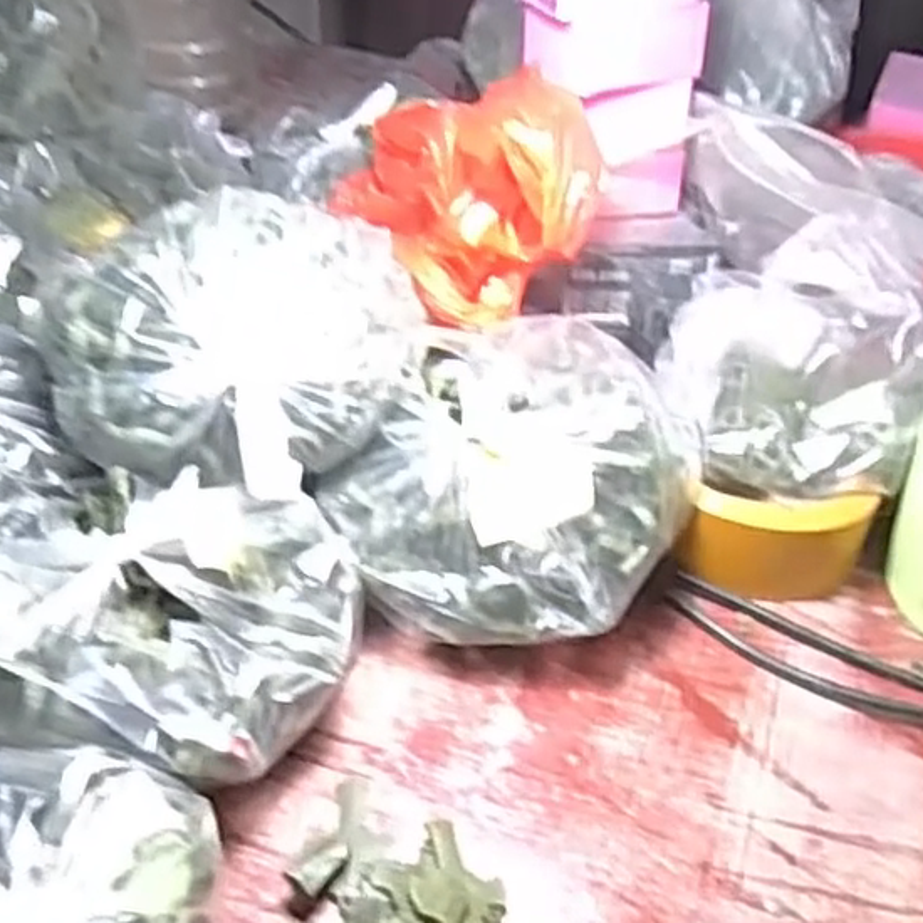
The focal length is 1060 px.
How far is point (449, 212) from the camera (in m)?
0.448
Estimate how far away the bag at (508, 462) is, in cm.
42.5
